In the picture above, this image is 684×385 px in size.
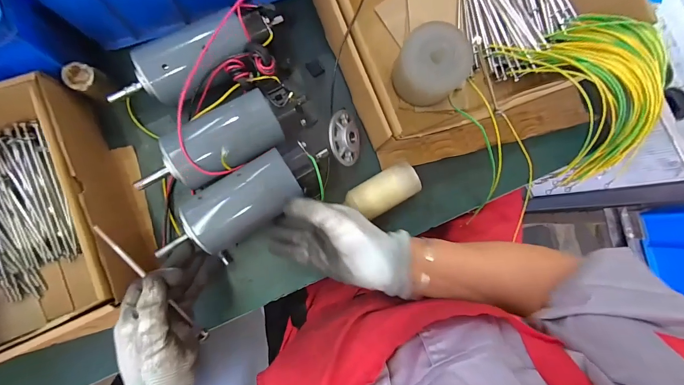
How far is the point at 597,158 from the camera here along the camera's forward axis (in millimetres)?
471

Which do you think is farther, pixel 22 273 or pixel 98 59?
pixel 98 59

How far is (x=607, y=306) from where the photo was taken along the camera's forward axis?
0.805ft

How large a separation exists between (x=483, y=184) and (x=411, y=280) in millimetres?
226

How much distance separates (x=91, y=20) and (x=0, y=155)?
0.631ft

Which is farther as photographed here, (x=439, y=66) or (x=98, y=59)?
(x=98, y=59)

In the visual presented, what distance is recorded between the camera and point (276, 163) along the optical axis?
0.382 m

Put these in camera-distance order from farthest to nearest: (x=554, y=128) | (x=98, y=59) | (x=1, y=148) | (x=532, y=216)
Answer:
(x=532, y=216) > (x=554, y=128) > (x=98, y=59) > (x=1, y=148)

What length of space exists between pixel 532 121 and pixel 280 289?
43.9 cm

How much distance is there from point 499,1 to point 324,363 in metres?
0.528

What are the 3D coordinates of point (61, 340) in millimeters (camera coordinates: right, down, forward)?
(-348, 183, 386)

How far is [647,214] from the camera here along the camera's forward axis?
21.59 inches

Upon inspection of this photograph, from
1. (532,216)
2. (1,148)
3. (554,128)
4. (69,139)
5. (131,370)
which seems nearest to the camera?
(131,370)

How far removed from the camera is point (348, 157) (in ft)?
1.371

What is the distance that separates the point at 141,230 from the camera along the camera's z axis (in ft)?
1.323

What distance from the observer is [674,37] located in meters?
0.812

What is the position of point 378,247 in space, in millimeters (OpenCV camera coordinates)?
(34, 52, 298)

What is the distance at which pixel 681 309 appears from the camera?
0.229 metres

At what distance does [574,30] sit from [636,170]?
0.252 metres

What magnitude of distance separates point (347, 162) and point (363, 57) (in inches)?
5.12

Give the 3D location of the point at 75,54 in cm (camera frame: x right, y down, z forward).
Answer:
(-35.1, -18.1, 40.7)

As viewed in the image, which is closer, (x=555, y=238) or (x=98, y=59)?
(x=98, y=59)

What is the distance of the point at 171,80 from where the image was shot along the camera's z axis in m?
0.371
